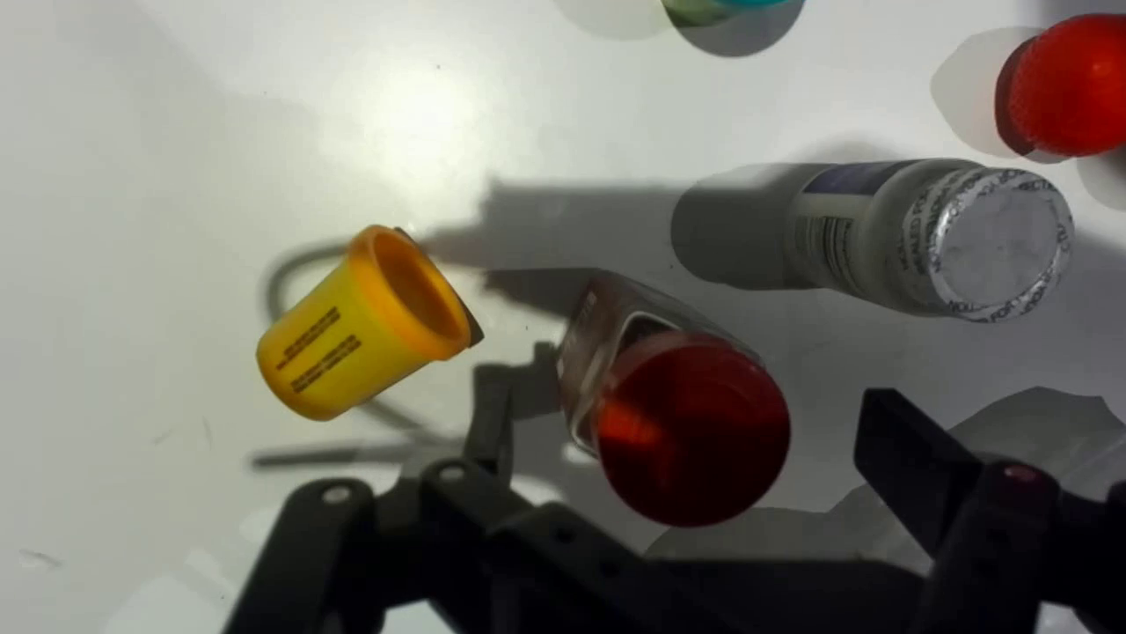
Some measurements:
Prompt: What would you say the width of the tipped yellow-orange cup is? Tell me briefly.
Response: The width of the tipped yellow-orange cup is 4.0 cm.

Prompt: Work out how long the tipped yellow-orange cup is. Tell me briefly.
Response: Measured end to end, the tipped yellow-orange cup is approximately 6.9 cm.

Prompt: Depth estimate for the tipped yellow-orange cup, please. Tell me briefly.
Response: The z-distance from the camera to the tipped yellow-orange cup is 19.5 cm.

